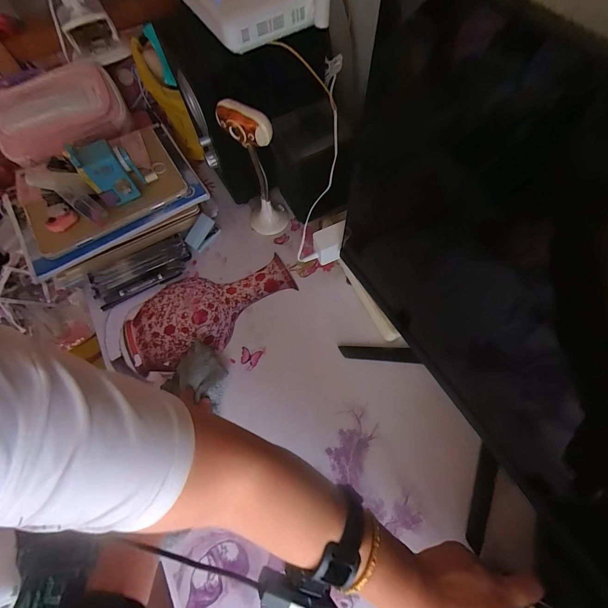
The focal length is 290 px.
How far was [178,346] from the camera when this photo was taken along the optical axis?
466 millimetres

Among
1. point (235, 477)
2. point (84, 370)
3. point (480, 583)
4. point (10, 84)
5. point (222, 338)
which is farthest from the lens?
point (10, 84)

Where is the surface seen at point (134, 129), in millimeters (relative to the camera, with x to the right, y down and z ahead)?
(-307, -317, 533)

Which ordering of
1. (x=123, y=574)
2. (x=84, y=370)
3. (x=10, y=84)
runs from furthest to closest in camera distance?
(x=10, y=84), (x=123, y=574), (x=84, y=370)

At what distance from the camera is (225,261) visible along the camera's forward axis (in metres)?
0.527

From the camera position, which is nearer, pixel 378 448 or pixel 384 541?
pixel 384 541

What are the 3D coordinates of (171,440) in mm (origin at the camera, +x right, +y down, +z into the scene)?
(-88, 91, 196)

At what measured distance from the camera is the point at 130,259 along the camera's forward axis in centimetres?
49.3

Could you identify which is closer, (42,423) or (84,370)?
(42,423)

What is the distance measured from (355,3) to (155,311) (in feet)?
1.822

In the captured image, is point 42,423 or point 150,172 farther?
point 150,172

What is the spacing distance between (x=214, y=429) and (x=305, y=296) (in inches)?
11.46

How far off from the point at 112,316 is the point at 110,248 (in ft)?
0.366

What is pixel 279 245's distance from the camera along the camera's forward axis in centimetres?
52.9

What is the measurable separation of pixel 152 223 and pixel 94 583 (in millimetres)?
454

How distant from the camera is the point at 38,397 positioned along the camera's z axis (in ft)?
0.505

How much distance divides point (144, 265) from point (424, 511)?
0.543 metres

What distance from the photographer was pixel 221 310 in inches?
19.13

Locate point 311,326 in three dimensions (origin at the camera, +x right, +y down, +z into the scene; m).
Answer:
(0.012, 0.036, 0.472)

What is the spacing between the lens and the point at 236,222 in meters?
0.563

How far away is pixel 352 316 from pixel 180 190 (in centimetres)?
35.1

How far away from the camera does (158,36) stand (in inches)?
15.61

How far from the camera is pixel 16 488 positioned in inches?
5.59
